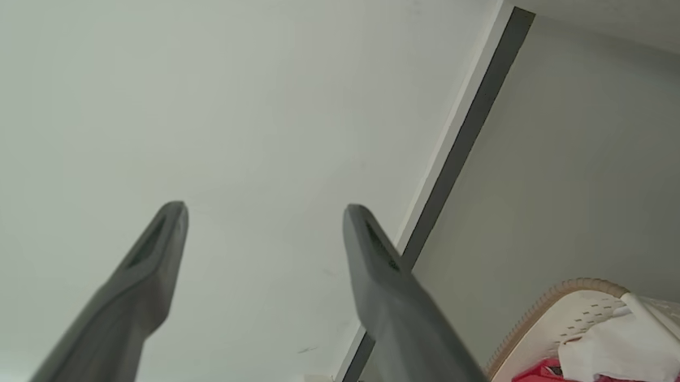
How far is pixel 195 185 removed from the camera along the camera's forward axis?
701 millimetres

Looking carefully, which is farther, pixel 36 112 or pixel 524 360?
pixel 36 112

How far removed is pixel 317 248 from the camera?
0.85 m

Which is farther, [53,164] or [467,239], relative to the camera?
[467,239]

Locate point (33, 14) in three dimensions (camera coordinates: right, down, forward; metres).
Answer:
(-0.433, -0.255, 0.493)

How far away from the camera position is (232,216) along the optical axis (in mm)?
757

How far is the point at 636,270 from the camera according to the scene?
51.1 cm

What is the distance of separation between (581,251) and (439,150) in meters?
0.29

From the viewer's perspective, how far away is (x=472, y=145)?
793 millimetres

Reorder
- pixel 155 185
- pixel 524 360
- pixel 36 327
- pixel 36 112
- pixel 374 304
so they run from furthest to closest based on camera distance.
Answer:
pixel 36 327, pixel 155 185, pixel 36 112, pixel 524 360, pixel 374 304

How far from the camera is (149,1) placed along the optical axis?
20.77 inches

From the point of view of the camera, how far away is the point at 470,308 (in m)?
0.76

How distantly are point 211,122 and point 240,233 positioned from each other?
246 mm

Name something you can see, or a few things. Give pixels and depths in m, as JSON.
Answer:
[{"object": "basket", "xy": [571, 303], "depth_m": 0.438}]

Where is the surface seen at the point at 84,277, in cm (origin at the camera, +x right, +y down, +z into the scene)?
(-53.1, 18.3, 75.2)

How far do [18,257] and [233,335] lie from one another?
1.650ft

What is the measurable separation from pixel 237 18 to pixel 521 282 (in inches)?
23.36

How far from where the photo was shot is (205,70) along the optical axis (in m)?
0.60
